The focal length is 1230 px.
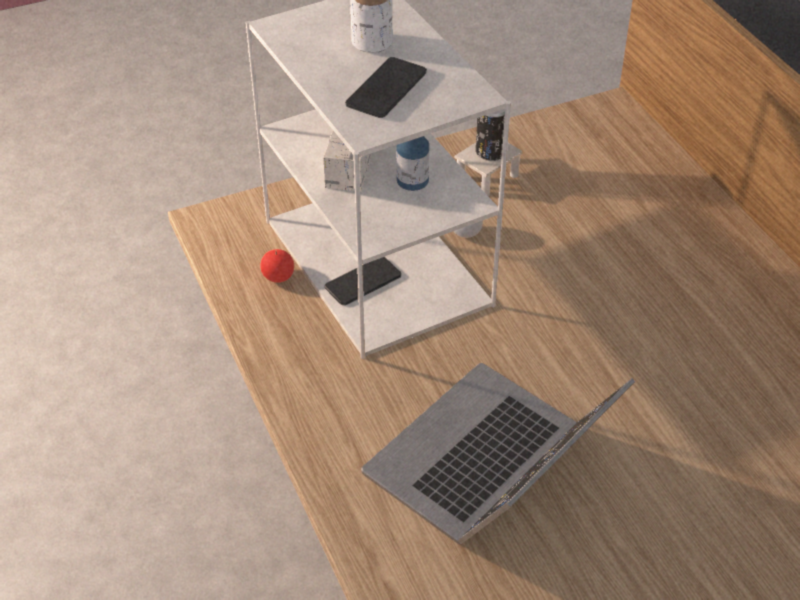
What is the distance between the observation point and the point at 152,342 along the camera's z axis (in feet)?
11.536

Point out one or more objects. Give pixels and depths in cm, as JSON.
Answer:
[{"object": "phone", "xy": [386, 87], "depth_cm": 204.6}, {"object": "bottle", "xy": [413, 164], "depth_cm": 218.9}]

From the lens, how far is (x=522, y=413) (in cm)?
216.2

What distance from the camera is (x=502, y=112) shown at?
98.28 inches

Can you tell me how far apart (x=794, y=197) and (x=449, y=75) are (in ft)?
2.530

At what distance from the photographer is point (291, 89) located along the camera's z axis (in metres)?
4.389

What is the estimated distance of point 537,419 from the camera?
2151mm

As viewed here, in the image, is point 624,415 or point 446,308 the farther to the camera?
point 446,308

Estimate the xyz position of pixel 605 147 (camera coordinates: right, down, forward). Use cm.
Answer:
(45.4, -33.7, 271.6)

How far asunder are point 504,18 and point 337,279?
2.599 metres

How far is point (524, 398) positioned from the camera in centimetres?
218.7

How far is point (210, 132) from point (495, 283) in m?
2.136

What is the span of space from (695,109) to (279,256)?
95.4cm

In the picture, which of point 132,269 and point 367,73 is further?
point 132,269

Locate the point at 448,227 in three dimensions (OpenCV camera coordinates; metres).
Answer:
(0.085, -0.128, 2.162)

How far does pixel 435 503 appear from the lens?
2.027m

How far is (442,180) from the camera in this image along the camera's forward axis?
2.253 m

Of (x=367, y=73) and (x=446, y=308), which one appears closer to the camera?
(x=367, y=73)
